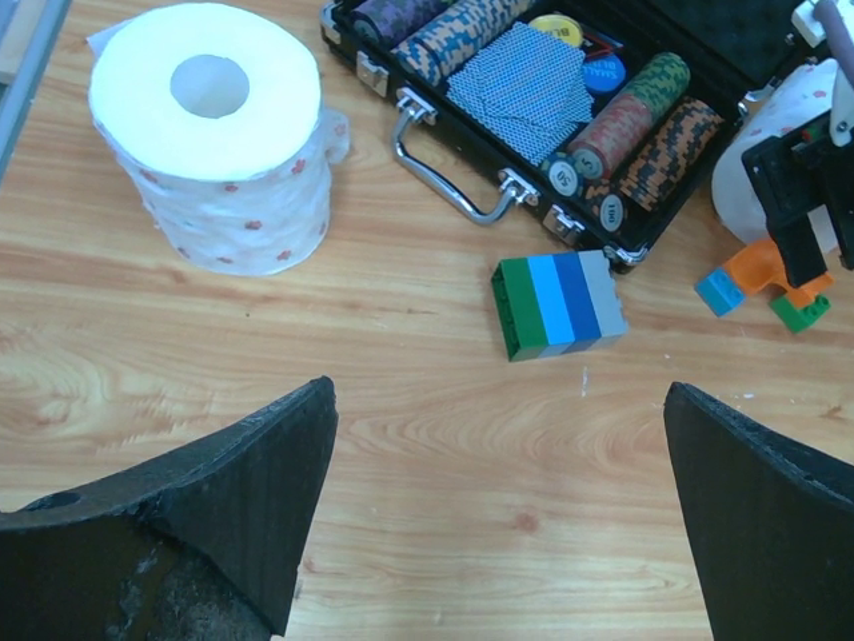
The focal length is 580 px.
Relative to the camera, the dotted roll seen at x=673, y=150 sits at a depth of 17.7 inches.
From the image, the width of the dotted roll seen at x=673, y=150 is estimated at 1.4 inches.
